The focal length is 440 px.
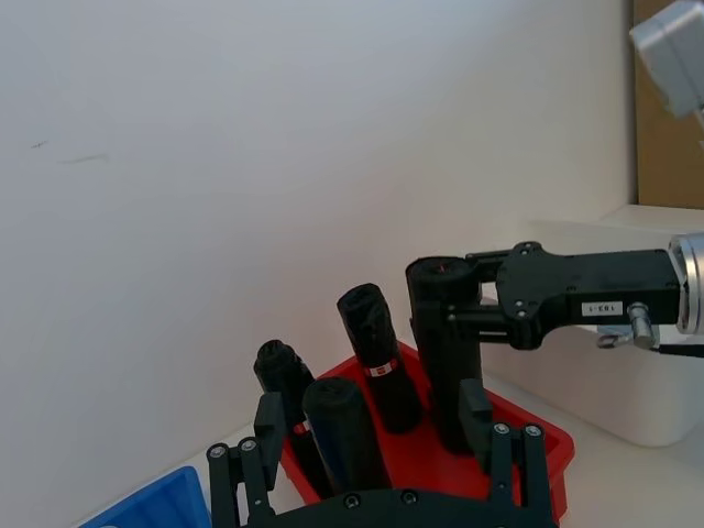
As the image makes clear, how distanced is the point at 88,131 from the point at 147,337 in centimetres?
21.3

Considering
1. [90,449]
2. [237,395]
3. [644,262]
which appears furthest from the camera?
[237,395]

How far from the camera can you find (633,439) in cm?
35.9

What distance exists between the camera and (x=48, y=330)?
41.5cm

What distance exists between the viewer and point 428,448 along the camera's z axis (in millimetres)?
421

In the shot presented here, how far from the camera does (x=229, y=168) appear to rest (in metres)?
0.476

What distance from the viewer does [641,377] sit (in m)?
0.321

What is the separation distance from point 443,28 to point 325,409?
1.726 feet

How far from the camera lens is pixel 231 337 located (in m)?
0.503

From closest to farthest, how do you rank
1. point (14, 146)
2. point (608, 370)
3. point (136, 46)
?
point (608, 370) < point (14, 146) < point (136, 46)

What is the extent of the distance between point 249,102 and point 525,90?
0.433 meters

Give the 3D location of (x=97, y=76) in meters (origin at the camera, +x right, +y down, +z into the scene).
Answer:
(-0.243, -0.171, 0.405)

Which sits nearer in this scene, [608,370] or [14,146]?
[608,370]

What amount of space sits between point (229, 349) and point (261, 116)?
0.882ft

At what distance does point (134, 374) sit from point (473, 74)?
578 mm

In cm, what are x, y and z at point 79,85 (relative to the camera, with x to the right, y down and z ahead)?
(-25.6, -16.1, 40.0)

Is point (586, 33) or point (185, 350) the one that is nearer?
point (185, 350)

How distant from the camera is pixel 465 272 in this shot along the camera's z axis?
0.295 meters

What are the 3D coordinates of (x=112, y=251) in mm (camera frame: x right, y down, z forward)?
(-243, -7, 433)

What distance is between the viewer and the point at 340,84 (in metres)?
0.521

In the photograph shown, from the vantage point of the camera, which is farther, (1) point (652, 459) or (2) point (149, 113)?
(2) point (149, 113)

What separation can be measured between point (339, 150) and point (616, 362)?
1.209 ft

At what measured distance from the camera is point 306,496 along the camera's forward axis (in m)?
0.340
